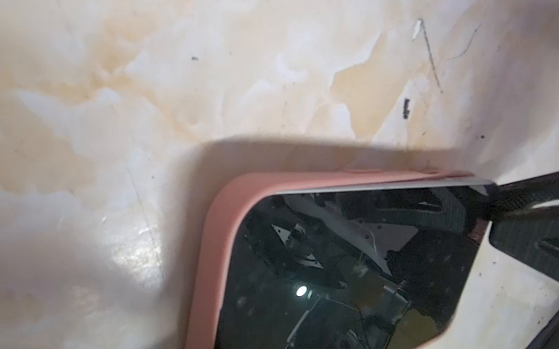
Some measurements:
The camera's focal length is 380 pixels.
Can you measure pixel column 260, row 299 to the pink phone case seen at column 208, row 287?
They're about 0.6 inches apart.
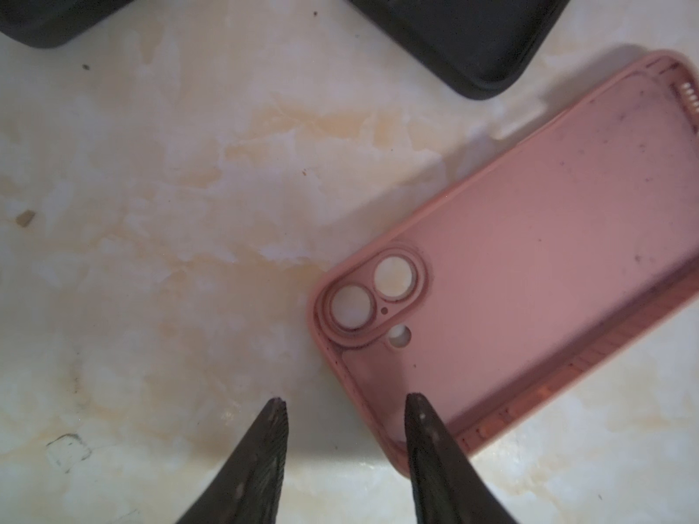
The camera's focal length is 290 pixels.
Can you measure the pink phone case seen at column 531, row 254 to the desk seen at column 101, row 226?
They're about 6.0 inches apart.
